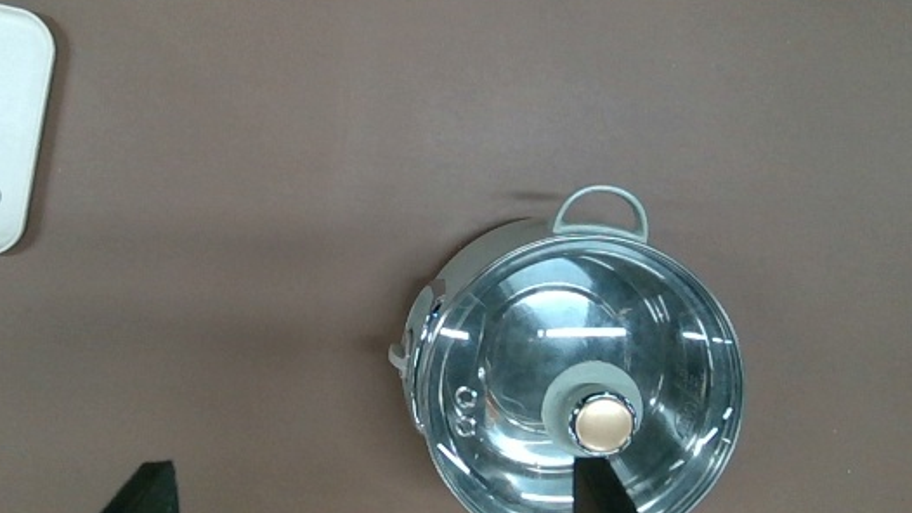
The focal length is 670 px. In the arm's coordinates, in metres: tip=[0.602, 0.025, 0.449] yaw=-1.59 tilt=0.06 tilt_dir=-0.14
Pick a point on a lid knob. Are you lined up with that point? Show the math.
Lid knob: pixel (602, 420)
Where the gripper would land: (400, 263)
Error right in the image ≈ 0.131 m
Error up in the image ≈ -0.085 m
Image right, in the arm's axes = (cos(yaw), sin(yaw)) = (cos(-1.59), sin(-1.59)) = (-0.019, -1.000)
Image up, in the arm's axes = (-sin(yaw), cos(yaw)) = (1.000, -0.019)
Move = error right × image right + error up × image up = 0.131 × (-0.019, -1.000) + (-0.085) × (1.000, -0.019) = (-0.087, -0.129) m
Goal = tip + move = (0.602, 0.025) + (-0.087, -0.129) = (0.515, -0.104) m
Length of the move = √((-0.087)² + (-0.129)²) = 0.156 m
Lined up (within 0.02 m)? 0.156 ≥ 0.02, so no
